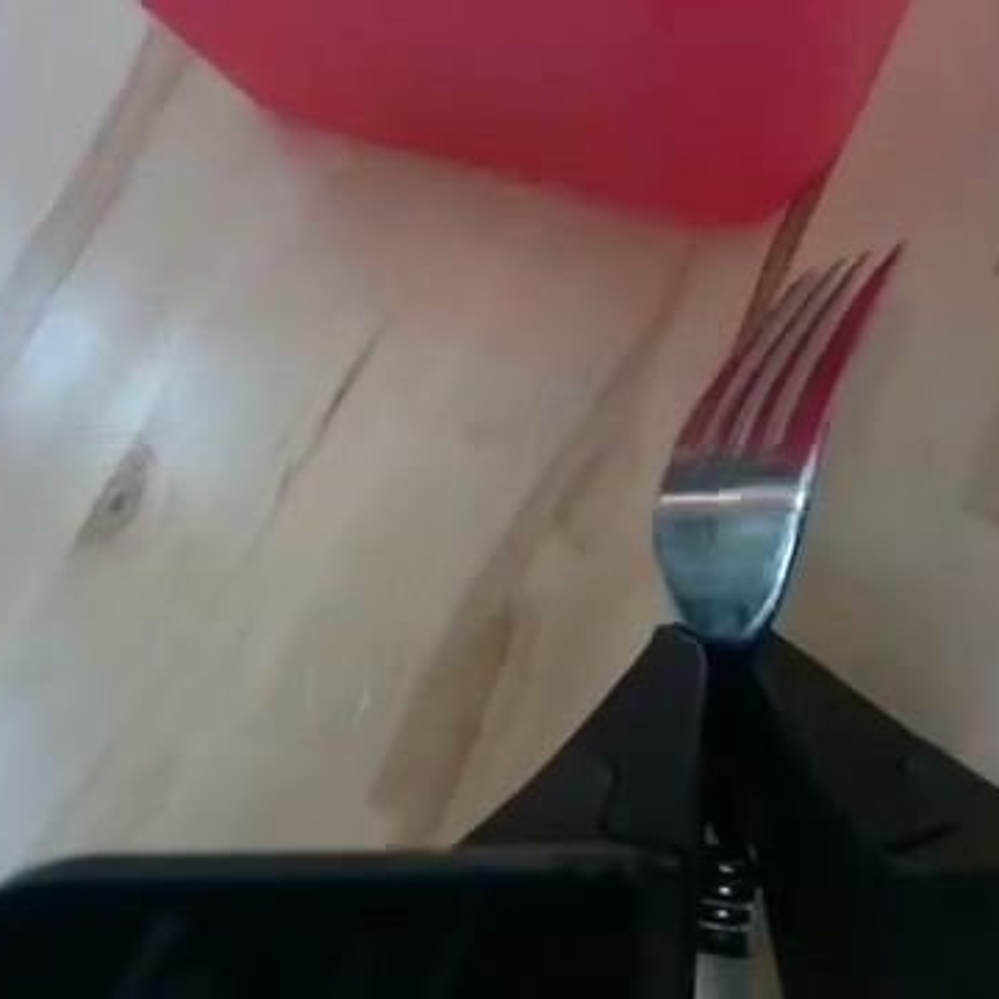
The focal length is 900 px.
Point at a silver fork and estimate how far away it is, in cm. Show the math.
Pixel: (736, 484)
Edge pixels: (692, 411), (818, 454)
Span in the image = sqrt((818 - 692)^2 + (454 - 411)^2) = 133 px
Actual span ≈ 1.8 cm
Distance from the camera = focal length * actual span / span in the image = 900 * 1.8 / 133 = 12.2 cm
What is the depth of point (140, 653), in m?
0.129
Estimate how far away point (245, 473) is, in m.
0.134
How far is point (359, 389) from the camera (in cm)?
13.4
